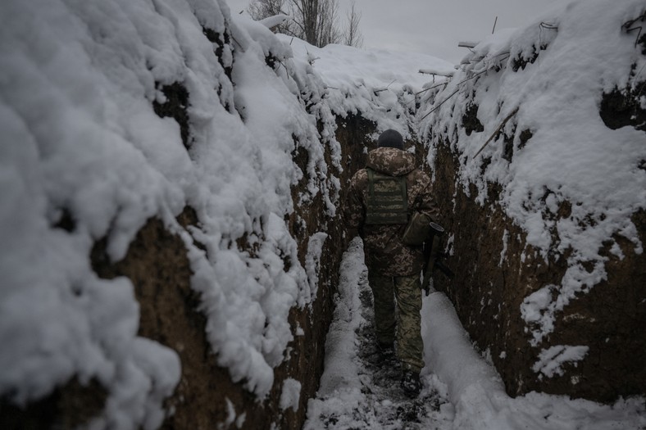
Operator: Give me the width of the camouflage trousers at (400, 317), please. [metres] Digits only.
Robot: 0.32
Operator: Give me the width of the camouflage jacket at (391, 234), please. [metres] Digits only.
Robot: 0.62
Operator: Actual length of the soldier at (388, 250), please. [metres] Digits only.
Robot: 1.74
